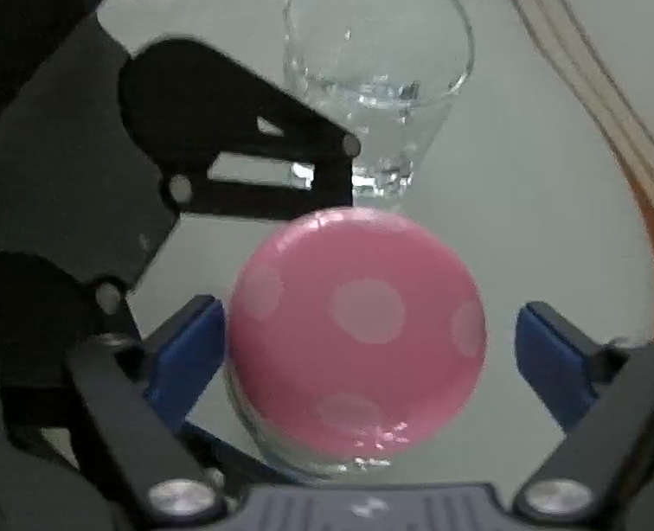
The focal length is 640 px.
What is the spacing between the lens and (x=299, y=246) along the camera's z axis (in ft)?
0.43

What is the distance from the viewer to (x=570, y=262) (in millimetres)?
336

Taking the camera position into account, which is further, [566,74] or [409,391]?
[566,74]

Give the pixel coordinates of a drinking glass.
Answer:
(379, 84)

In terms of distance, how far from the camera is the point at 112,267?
163 millimetres

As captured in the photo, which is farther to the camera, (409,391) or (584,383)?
(409,391)

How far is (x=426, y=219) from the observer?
337 millimetres

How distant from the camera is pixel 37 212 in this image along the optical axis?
0.488 feet

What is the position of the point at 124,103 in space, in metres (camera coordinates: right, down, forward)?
(-0.056, -0.043, 0.162)

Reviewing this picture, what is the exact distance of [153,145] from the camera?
16.8 cm

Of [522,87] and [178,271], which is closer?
[178,271]

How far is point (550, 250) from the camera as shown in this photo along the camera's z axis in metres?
0.34

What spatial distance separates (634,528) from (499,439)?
0.26 meters

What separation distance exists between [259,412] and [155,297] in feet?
0.58

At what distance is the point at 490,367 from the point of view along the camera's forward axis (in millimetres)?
308

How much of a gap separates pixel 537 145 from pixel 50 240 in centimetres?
29.9

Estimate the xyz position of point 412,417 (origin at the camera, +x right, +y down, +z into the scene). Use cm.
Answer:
(1.8, 3.3, 13.1)

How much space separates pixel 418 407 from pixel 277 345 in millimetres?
33
